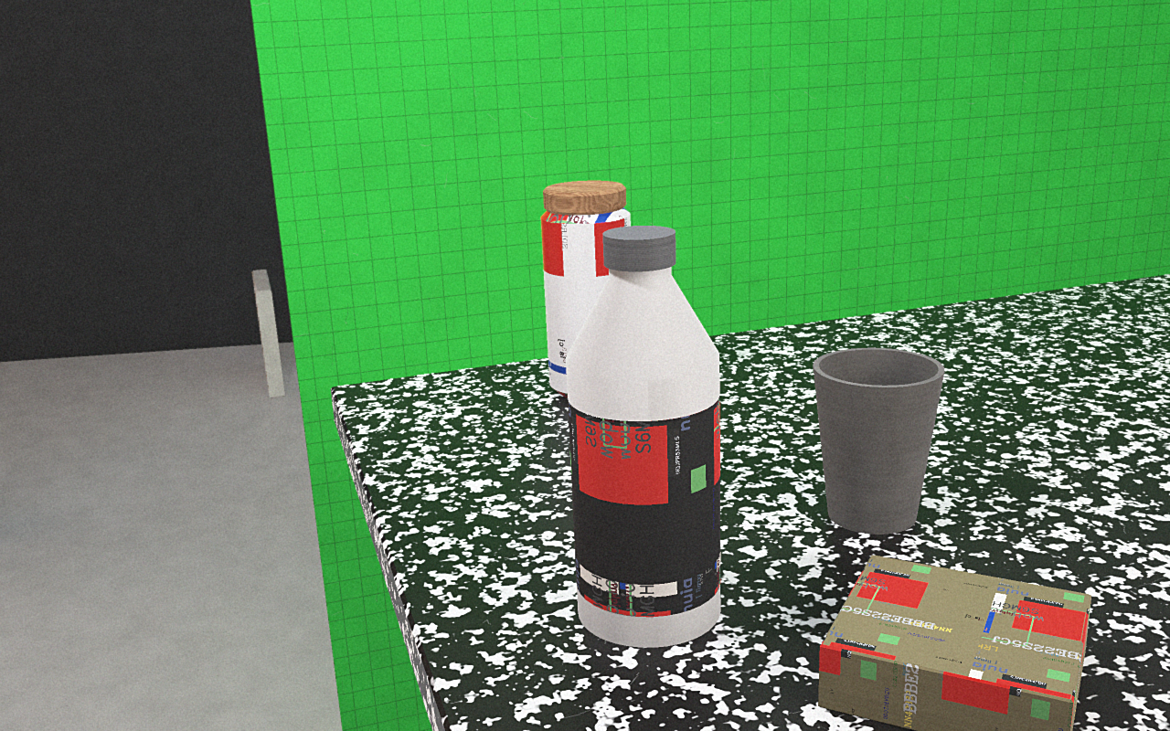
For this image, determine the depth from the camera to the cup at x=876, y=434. around 55.2 cm
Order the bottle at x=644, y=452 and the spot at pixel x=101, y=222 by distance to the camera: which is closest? the bottle at x=644, y=452
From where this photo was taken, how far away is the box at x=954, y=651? around 42.1 cm
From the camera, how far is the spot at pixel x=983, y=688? around 40.2 cm
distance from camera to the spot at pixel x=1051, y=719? around 39.4 cm
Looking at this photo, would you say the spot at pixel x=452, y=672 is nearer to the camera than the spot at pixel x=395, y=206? yep
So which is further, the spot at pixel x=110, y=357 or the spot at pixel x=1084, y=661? the spot at pixel x=110, y=357
